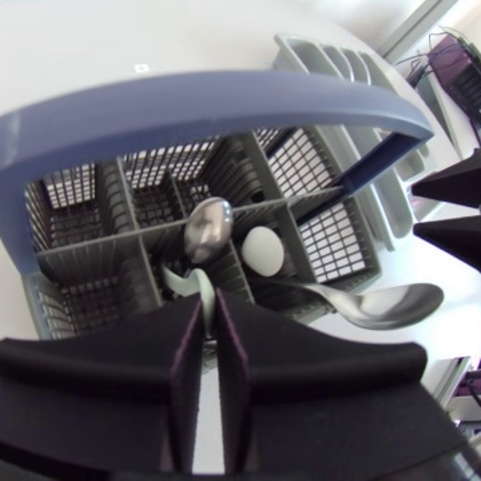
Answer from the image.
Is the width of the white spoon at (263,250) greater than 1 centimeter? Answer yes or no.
Yes
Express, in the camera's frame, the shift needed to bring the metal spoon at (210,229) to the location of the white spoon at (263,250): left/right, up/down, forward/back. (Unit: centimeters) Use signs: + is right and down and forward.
(3.0, 1.2, 0.5)
